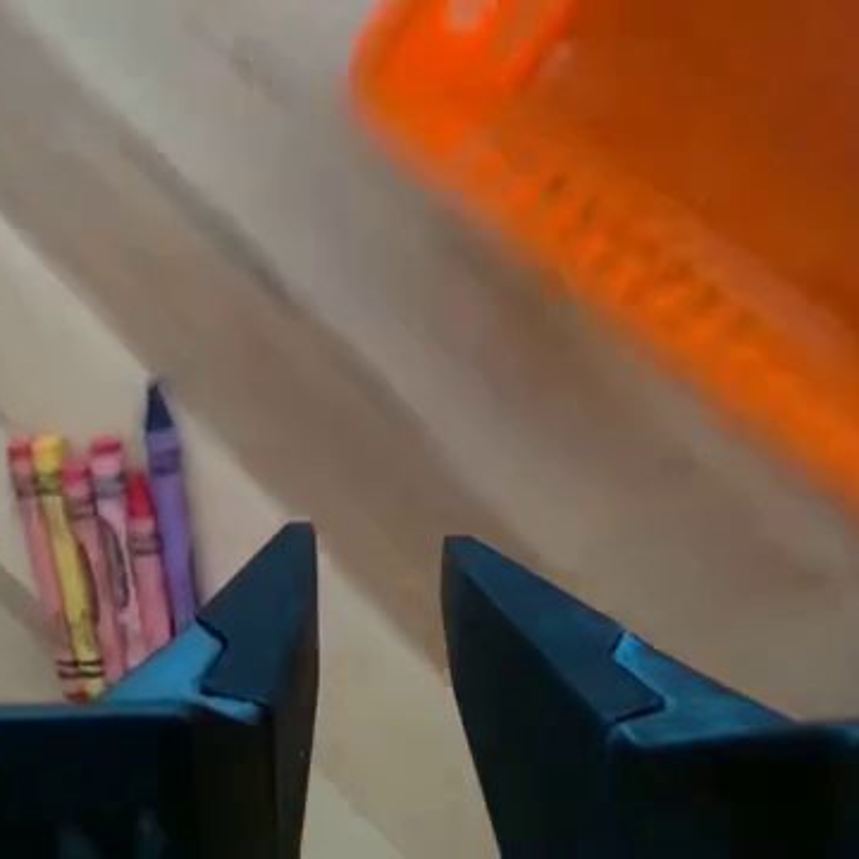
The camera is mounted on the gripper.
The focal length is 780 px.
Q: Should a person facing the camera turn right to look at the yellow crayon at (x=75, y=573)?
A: Yes.
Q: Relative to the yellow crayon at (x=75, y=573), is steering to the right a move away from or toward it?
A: Away from.
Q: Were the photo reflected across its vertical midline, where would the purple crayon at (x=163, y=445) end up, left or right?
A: Right.
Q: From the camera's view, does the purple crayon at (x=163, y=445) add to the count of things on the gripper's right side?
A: No.
